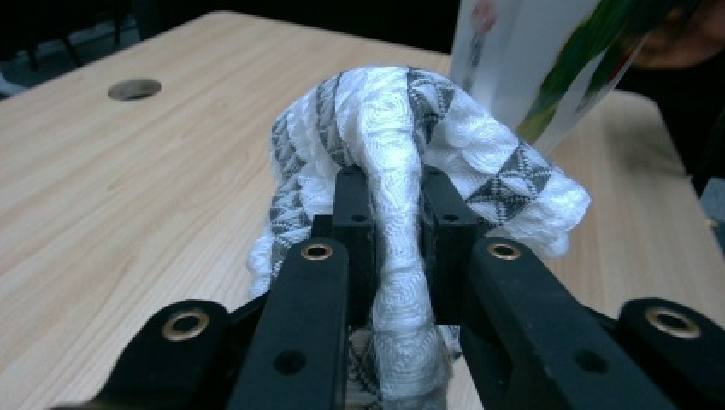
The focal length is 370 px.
Input: Tell me the distance between the camera and point (24,207). Use cm. Just the number.
Output: 24.5
Input: Tell me the distance between the camera and point (21,57). Use cm. Just the number.
Output: 177.3
Input: Tell me the distance between the camera and point (443,163). Use cm. Just the number.
Output: 12.8
Input: Tell me the distance between the camera and point (613,161). Use cm. Just the number.
Output: 33.0
Input: Tell me the distance between the camera and point (199,82). Use cm. Just the number.
Output: 38.6
Input: Tell me the distance between the camera and point (192,108). Use cm. Just the number.
Output: 34.8
Input: Say the depth of point (135,176). Use cm. Just the number.
Output: 27.5
